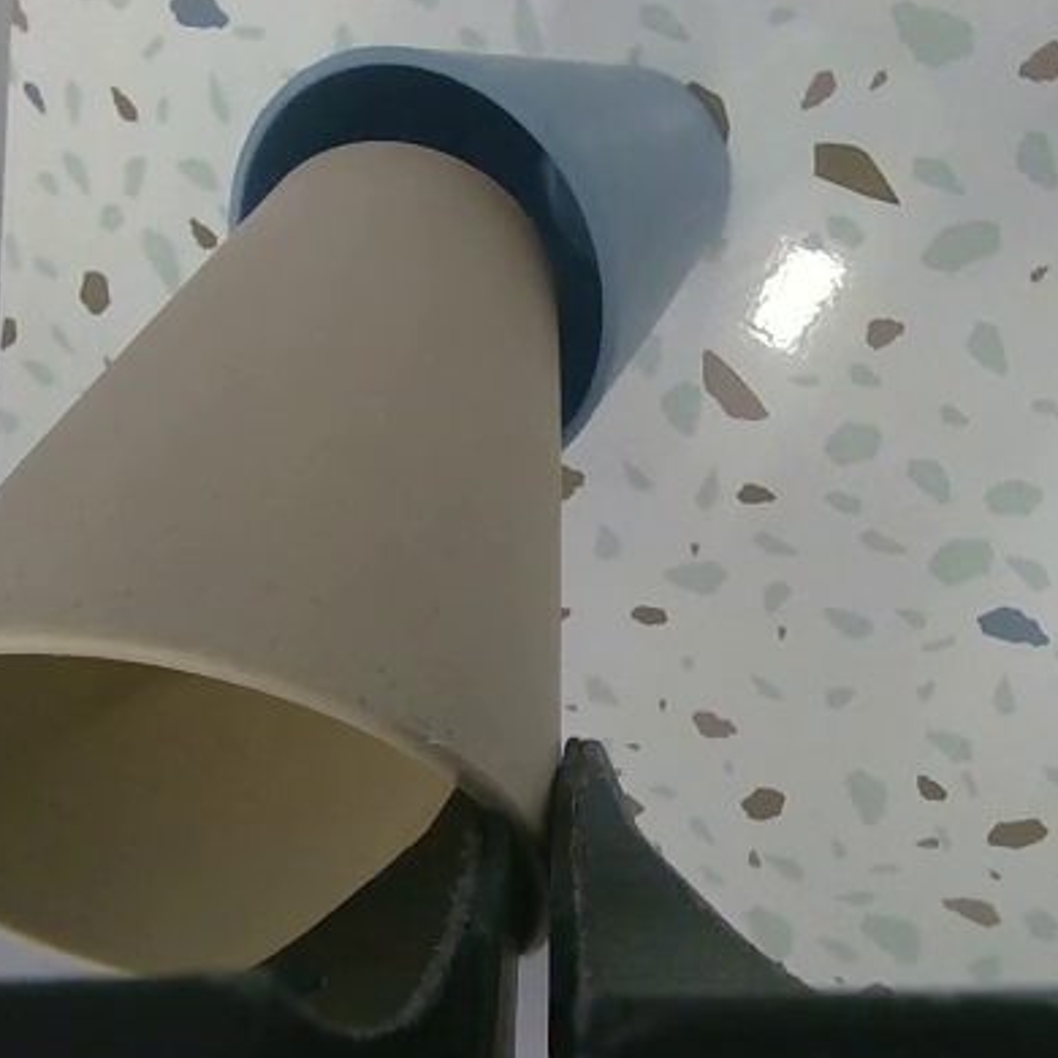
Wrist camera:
Q1. Quick one: depth of the beige tumbler near (215, 657)? No need to be exact.
A1. 0.10 m

Q2. What would a ruler say the beige tumbler near (215, 657) is, lengthwise? No need to be exact.
A2. 0.12 m

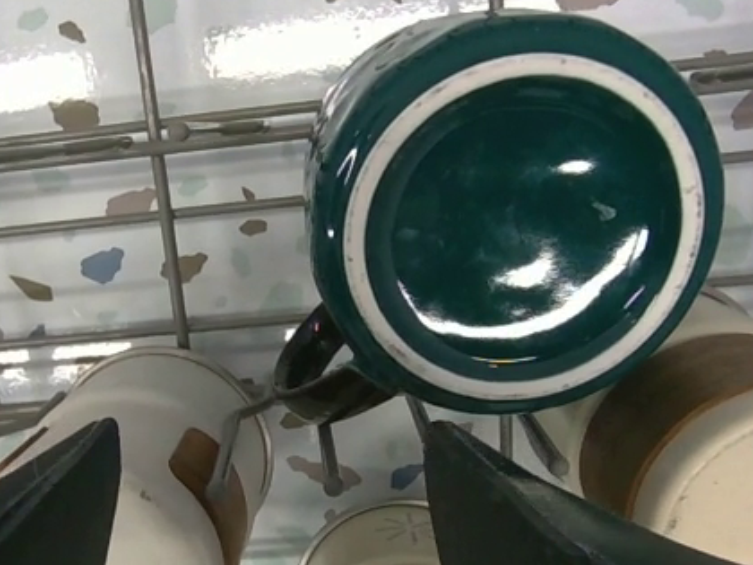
Q3. Quick one: depth of the mug near (511, 180)? No need to be exact.
A3. 0.14 m

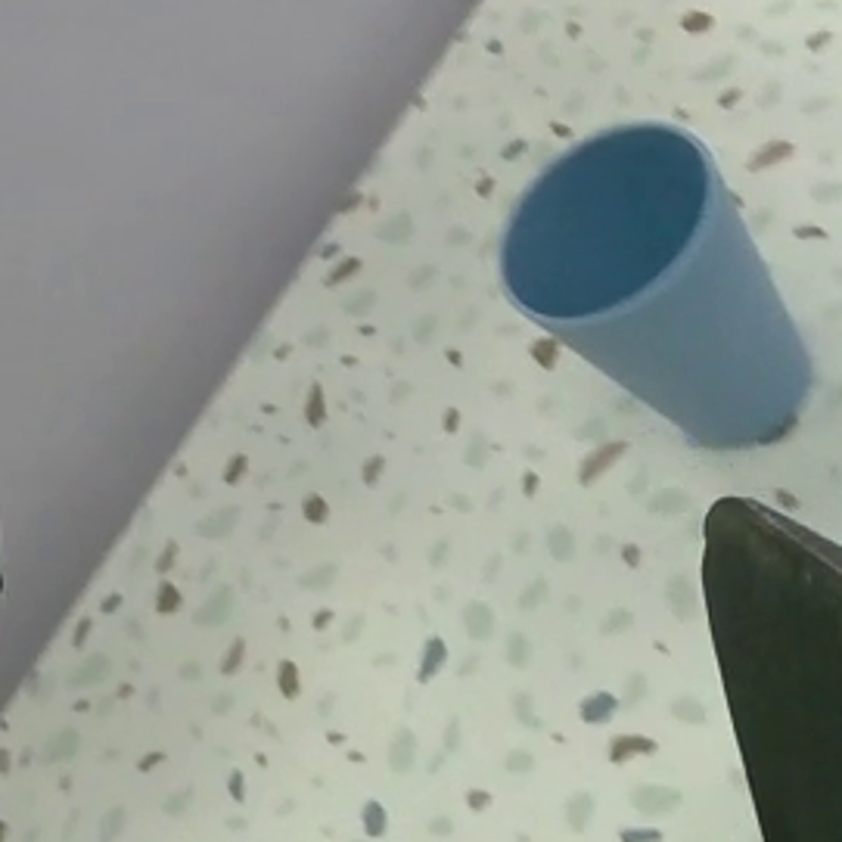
Q4. Quick one: depth of the blue tumbler near (629, 253)? No need to be exact.
A4. 0.50 m

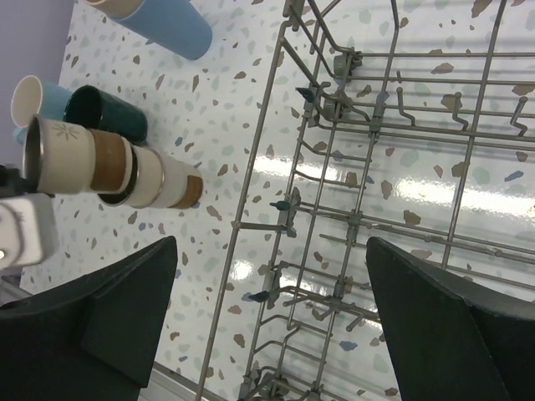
Q5. Quick one: depth of the cup near (94, 109)? No need to be exact.
A5. 0.51 m

